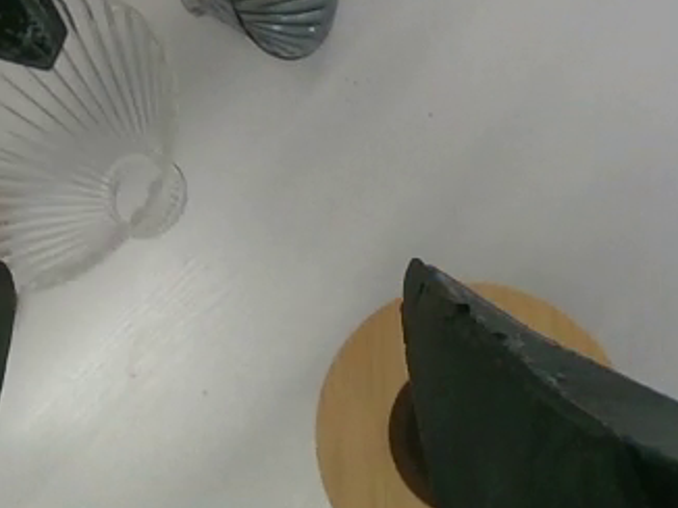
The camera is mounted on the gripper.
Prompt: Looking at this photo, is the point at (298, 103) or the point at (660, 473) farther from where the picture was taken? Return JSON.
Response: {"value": "point at (298, 103)"}

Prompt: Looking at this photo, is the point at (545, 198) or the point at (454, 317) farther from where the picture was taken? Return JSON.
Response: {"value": "point at (545, 198)"}

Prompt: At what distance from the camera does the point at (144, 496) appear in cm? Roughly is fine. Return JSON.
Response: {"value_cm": 48}

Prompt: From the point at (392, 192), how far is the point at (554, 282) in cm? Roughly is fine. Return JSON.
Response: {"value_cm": 11}

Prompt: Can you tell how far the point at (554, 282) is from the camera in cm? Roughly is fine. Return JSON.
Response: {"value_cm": 48}

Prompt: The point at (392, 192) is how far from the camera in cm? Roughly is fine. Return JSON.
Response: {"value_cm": 51}

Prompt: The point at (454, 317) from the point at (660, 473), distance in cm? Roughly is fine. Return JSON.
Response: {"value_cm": 5}

